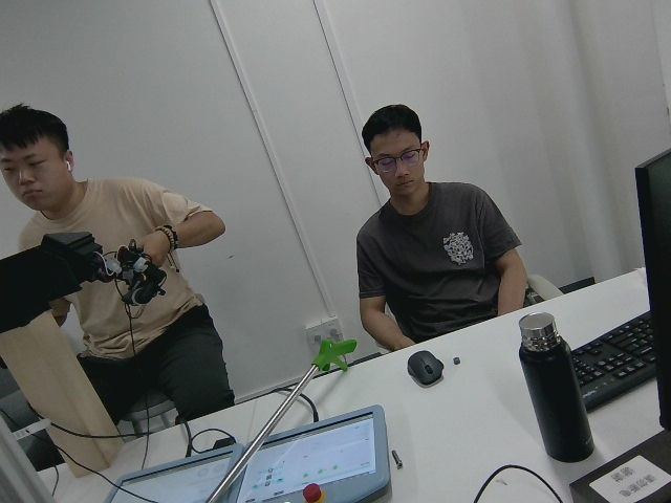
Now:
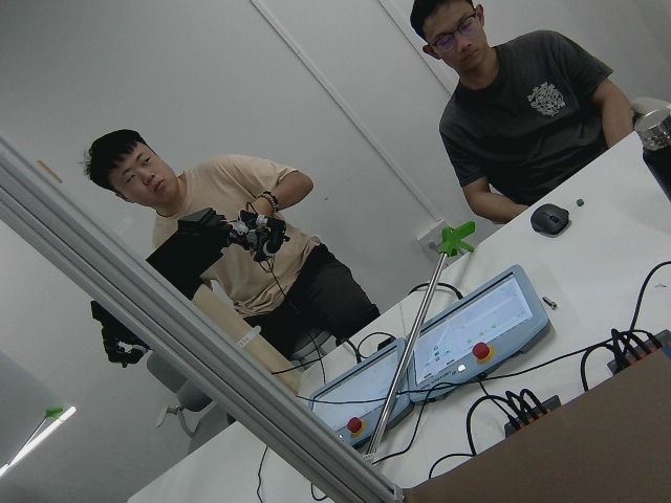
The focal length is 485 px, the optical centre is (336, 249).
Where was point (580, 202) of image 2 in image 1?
[456, 361]
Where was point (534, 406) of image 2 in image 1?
out of view
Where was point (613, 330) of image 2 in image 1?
out of view
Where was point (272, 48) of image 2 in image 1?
[230, 97]
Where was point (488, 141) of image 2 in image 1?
[396, 265]
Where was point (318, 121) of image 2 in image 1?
[249, 180]
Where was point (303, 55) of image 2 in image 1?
[258, 115]
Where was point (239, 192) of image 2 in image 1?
[138, 220]
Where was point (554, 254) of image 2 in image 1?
[417, 406]
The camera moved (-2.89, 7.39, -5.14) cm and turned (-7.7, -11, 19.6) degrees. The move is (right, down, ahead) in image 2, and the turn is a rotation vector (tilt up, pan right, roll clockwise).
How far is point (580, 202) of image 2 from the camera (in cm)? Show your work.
In image 1: (456, 361)
Lens distortion: small
Corrected for the turn = (456, 361) rotated by (7.7, 11, -19.6) degrees = (579, 235)
Parallax in y = 235 - 202 = 33 px
Pixels from centre = 235 - 249 = -14 px
Depth = (focal length * move down - pixels from centre * move ahead) / parallax = (485 * 7.39 - (-14) * (-5.14)) / 33 = (3584.15 - 71.96) / 33 = 3512.19 / 33 = 106.4 cm
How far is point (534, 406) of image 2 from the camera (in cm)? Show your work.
In image 1: out of view, so can't triangulate
Depth ≈ 74.1 cm
